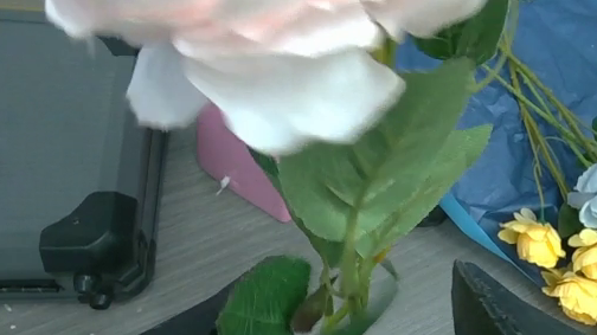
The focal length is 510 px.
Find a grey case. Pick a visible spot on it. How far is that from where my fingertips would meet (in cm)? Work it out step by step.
Where the fingertips would meet: at (365, 270), depth ≈ 14.9 cm
Grey case: at (19, 161), depth ≈ 33.0 cm
Forward = object depth − fingertip depth = 33.0 − 14.9 = 18.1 cm
Right of the fingertips ≈ -22.9 cm
Down from the fingertips ≈ -4.8 cm
Distance = √(forward² + right² + down²) = √(18.1² + (-22.9)² + (-4.8)²) = 29.6 cm
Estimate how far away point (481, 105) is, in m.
0.556
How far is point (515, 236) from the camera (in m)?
0.461
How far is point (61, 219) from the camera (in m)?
0.319
